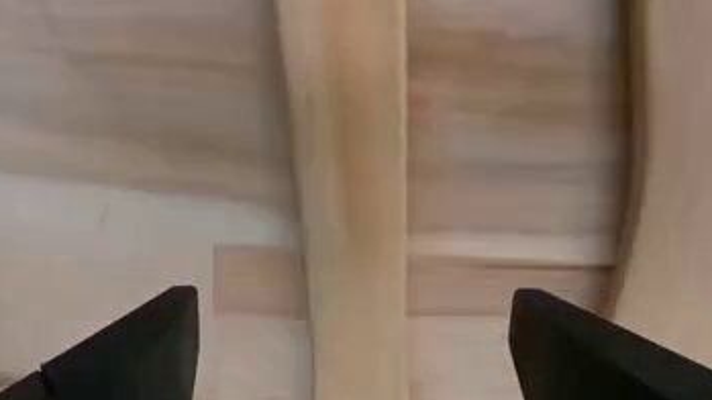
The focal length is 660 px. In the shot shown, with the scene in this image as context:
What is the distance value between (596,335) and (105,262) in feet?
0.33

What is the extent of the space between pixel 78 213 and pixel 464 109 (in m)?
0.08

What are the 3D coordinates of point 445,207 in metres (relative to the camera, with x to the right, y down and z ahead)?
(0.018, 0.001, 0.138)

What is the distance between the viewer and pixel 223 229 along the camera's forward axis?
0.452ft

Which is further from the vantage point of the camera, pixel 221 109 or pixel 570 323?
pixel 221 109

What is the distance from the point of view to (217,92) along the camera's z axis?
0.12m

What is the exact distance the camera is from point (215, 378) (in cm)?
15.6

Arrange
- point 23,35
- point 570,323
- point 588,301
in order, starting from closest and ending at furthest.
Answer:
point 570,323, point 23,35, point 588,301

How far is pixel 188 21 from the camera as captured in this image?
0.12 meters

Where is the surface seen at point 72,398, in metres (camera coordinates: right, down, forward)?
(-0.028, 0.020, 0.063)

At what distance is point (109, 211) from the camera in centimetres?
13.5

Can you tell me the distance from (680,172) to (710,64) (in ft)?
0.07

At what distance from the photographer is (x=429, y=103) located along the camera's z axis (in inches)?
5.04

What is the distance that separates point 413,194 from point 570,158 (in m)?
0.03

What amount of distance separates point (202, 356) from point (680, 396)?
0.359 ft

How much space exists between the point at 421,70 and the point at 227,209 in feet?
0.16

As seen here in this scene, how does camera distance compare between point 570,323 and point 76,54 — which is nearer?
point 570,323

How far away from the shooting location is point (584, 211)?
0.14 m

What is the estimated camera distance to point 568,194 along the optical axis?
0.14 metres

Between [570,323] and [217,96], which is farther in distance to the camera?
[217,96]

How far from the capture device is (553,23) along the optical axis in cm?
12.3

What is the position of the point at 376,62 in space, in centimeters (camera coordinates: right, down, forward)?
(0.3, -2.6, 12.4)

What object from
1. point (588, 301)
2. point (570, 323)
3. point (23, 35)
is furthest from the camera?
point (588, 301)
